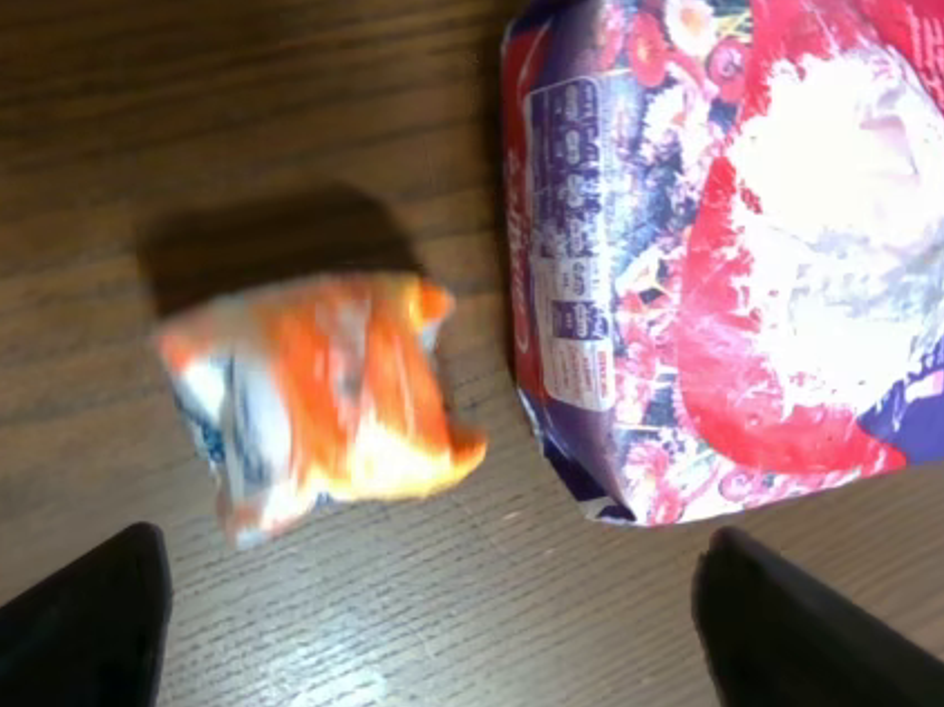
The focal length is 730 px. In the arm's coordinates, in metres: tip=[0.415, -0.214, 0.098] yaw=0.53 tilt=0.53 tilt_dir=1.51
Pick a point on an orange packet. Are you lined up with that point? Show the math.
Orange packet: at (296, 356)
Where the gripper would land: (326, 454)
Error right in the image ~ -0.006 m
Error up in the image ~ 0.022 m
Image right, in the arm's axes = (cos(yaw), sin(yaw)) = (cos(0.53), sin(0.53)) = (0.863, 0.506)
Image up, in the arm's axes = (-sin(yaw), cos(yaw)) = (-0.506, 0.863)
Move = error right * image right + error up * image up = -0.006 * (0.863, 0.506) + 0.022 * (-0.506, 0.863) = (-0.016, 0.016) m
Goal = tip + move = (0.415, -0.214) + (-0.016, 0.016) = (0.399, -0.198) m
Length of the move = sqrt((-0.016)**2 + 0.016**2) = 0.023 m
Lined up (within 0.02 m)? 0.023 >= 0.02, so no
